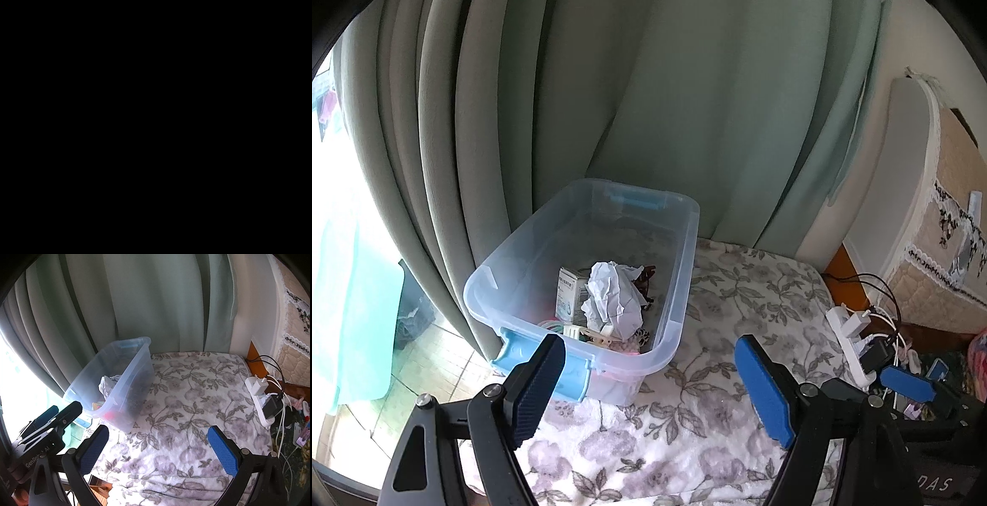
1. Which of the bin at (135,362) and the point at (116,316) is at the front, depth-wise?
bin at (135,362)
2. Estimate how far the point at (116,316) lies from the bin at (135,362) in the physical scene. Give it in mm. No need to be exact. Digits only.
283
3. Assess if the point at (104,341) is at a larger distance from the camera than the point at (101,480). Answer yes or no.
Yes
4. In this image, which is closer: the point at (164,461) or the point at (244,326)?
point at (164,461)
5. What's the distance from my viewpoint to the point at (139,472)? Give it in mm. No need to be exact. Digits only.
261
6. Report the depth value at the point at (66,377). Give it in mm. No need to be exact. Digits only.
322
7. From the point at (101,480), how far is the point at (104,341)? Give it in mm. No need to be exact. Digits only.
548
